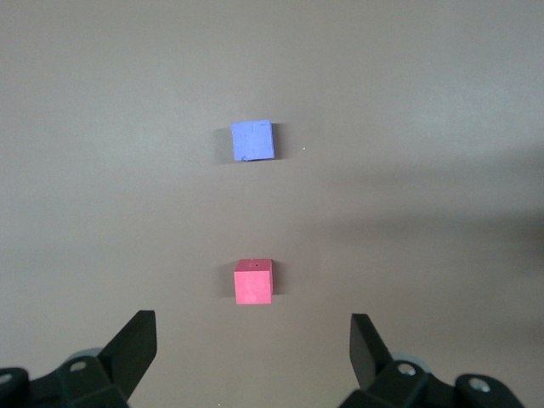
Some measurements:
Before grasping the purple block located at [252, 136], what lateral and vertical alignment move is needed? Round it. Shift it 0.03 meters left and 0.14 meters up.
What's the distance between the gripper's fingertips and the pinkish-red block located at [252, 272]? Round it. 0.39 meters away.
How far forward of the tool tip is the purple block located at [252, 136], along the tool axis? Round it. About 0.36 meters along the axis.
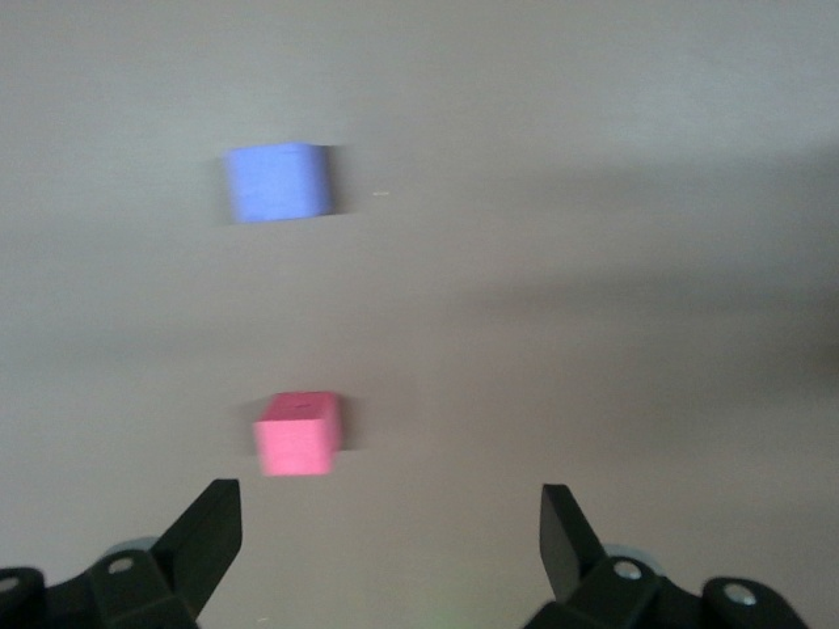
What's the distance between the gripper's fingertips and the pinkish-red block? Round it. 0.33 meters away.
